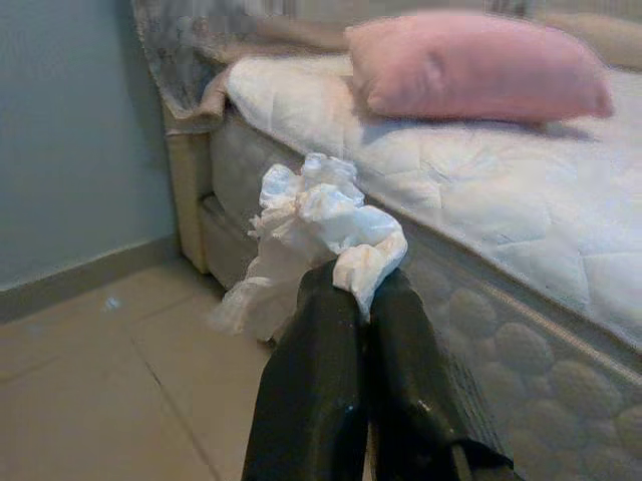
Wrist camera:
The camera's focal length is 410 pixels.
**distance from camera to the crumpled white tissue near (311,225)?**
roughly 9.6 centimetres

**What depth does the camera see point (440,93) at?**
roughly 61.0 centimetres

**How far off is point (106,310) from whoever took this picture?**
roughly 102.0 centimetres

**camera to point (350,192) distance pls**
roughly 10.3 centimetres

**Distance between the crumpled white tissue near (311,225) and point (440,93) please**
roughly 58.7 centimetres

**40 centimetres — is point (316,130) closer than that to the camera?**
no

